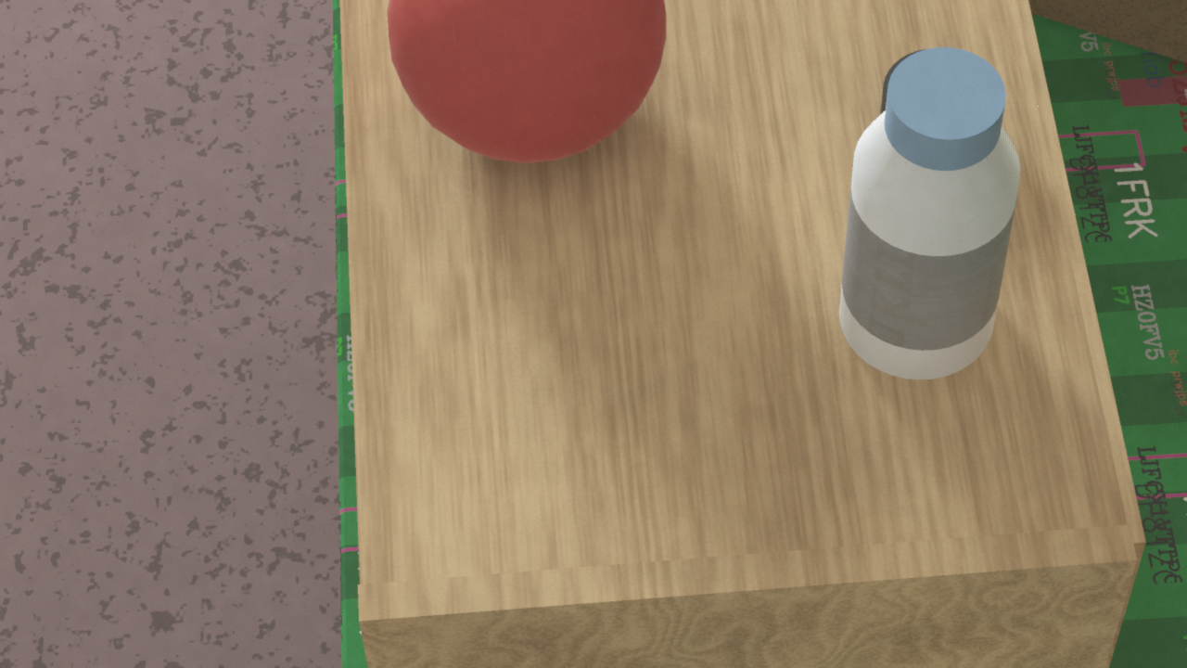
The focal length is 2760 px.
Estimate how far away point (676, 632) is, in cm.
75.3
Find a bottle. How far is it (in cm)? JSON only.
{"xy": [929, 218], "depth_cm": 71.3}
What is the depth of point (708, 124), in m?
0.825
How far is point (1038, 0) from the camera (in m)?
1.189
